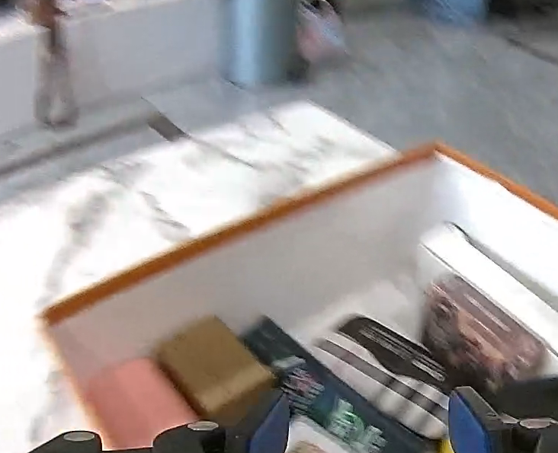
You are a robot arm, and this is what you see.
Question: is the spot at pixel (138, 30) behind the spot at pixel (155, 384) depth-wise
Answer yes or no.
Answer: yes

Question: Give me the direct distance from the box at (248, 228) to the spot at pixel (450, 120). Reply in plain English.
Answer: Roughly 141.8 cm in a straight line.

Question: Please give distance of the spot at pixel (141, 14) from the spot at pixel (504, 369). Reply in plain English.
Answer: Straight line: 168.6 cm.

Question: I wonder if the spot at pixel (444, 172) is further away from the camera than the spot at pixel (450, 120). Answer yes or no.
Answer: no

